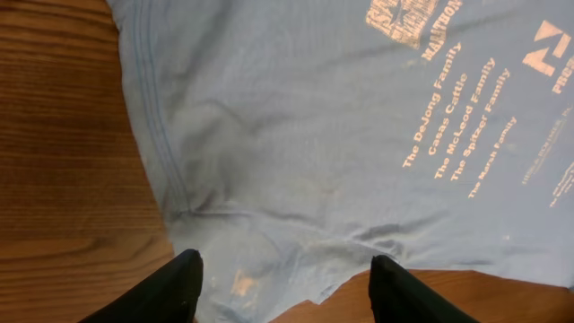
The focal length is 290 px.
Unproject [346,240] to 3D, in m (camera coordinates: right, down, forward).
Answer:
(0.055, 0.074, 0.277)

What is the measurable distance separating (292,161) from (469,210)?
0.207 m

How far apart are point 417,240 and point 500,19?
0.703 ft

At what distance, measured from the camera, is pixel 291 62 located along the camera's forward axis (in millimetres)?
209

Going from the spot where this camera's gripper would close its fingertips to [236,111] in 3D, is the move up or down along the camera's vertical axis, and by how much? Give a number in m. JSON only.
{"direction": "up", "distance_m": 0.070}

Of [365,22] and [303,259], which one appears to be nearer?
[365,22]

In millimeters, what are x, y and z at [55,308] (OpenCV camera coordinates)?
(-183, 115, 226)

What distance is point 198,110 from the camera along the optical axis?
0.204 meters

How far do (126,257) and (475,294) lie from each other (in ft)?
1.294

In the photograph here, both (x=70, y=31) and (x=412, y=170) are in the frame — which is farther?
(x=412, y=170)

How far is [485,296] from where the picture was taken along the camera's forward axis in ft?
1.198

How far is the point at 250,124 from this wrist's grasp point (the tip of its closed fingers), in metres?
0.139

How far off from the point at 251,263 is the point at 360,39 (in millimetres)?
206

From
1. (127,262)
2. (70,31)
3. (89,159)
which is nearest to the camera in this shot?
(70,31)

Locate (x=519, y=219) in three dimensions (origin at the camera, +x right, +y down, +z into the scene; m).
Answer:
(0.265, 0.065, 0.331)

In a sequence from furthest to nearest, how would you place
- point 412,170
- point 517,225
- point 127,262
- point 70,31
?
point 517,225 > point 412,170 > point 127,262 > point 70,31

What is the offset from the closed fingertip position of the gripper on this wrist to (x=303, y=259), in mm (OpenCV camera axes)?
(15, 57, 177)

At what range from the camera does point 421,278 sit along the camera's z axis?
1.063ft

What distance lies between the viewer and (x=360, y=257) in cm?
28.9

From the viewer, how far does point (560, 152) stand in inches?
12.26

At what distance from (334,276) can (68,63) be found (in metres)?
0.275

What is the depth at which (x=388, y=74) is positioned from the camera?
231 mm

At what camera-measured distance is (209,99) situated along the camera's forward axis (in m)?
0.204

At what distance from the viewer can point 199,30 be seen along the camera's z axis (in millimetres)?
188

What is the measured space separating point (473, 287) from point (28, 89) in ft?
1.531

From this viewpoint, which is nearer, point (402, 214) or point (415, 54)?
point (415, 54)

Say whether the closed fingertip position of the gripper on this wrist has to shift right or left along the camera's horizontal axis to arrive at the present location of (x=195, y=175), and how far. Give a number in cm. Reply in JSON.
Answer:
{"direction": "left", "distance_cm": 6.9}
